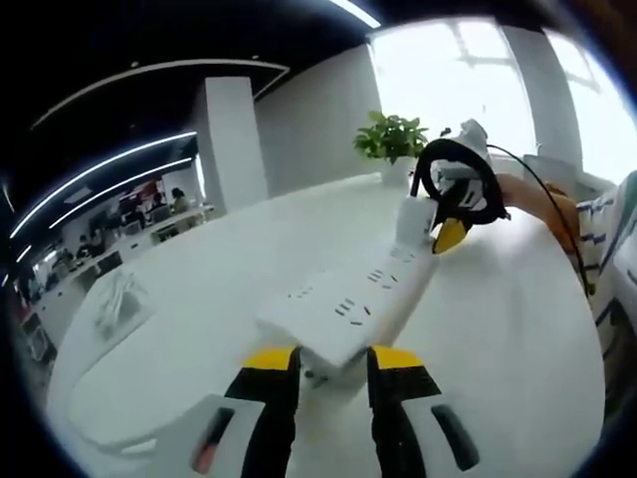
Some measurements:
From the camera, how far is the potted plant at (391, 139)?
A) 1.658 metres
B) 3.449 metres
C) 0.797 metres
C

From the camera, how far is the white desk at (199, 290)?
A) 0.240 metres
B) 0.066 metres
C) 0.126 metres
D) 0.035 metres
A

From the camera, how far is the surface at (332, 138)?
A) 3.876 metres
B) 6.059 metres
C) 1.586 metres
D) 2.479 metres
D

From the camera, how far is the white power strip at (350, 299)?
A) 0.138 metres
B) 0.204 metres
A

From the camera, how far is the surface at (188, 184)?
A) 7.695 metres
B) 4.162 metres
B

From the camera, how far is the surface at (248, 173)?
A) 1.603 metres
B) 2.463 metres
B

